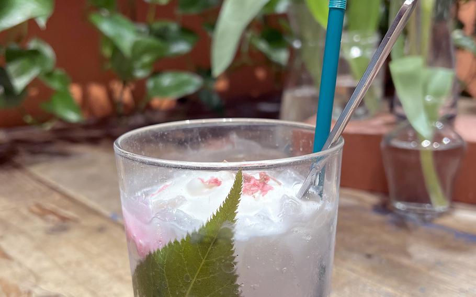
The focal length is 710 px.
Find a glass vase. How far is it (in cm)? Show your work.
Location: (422, 169)
Opposite edges: (417, 218), (435, 122)
Size in the image = sqrt((435 - 417)^2 + (218 - 122)^2) = 98 px
Actual size: about 8.7 cm
Depth = focal length * actual size / size in the image = 710 * 8.7 / 98 = 63.0 cm
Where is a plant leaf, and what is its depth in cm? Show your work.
Location: (411, 91)
Opposite edges: (404, 57), (426, 138)
Size in the image = sqrt((426 - 404)^2 + (138 - 57)^2) = 84 px
Actual size: about 7.0 cm
Depth = focal length * actual size / size in the image = 710 * 7.0 / 84 = 59.2 cm
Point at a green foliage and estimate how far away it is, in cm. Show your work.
Location: (173, 84)
Opposite edges: (146, 87), (202, 81)
Size in the image = sqrt((202 - 146)^2 + (87 - 81)^2) = 56 px
Actual size: about 7.0 cm
Depth = focal length * actual size / size in the image = 710 * 7.0 / 56 = 88.8 cm
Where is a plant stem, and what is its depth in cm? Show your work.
Location: (432, 179)
Opposite edges: (420, 136), (440, 206)
Size in the image = sqrt((440 - 420)^2 + (206 - 136)^2) = 73 px
Actual size: about 6.4 cm
Depth = focal length * actual size / size in the image = 710 * 6.4 / 73 = 62.2 cm
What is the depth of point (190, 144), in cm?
46.8
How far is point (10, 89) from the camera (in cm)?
75.0
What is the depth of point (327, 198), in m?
0.42
